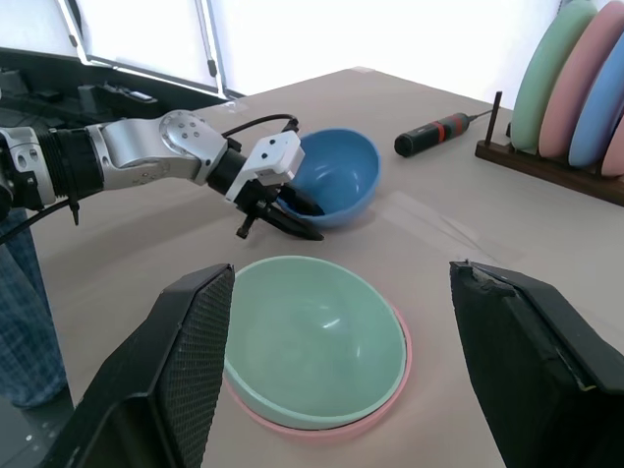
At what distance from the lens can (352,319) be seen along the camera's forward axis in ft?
1.01

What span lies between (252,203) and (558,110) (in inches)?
15.09

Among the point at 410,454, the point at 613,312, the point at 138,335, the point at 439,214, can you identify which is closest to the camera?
the point at 138,335

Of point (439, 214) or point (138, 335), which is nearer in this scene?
point (138, 335)

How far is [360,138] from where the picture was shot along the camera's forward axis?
503 mm

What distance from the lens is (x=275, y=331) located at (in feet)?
1.00

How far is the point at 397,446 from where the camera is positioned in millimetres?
257

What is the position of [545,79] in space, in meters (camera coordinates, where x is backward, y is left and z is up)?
(-0.472, -0.287, 0.190)

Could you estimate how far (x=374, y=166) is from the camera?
0.48 m

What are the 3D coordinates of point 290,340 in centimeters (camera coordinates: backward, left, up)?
(-30.7, 1.7, -8.5)

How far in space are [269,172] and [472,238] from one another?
23.6 centimetres

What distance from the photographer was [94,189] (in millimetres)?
343

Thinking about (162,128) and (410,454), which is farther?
(162,128)

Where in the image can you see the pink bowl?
(318,435)

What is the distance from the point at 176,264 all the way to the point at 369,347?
228 millimetres

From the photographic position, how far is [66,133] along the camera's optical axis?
1.070 ft

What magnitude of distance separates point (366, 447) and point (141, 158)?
29.5cm

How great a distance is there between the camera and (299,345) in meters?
0.31
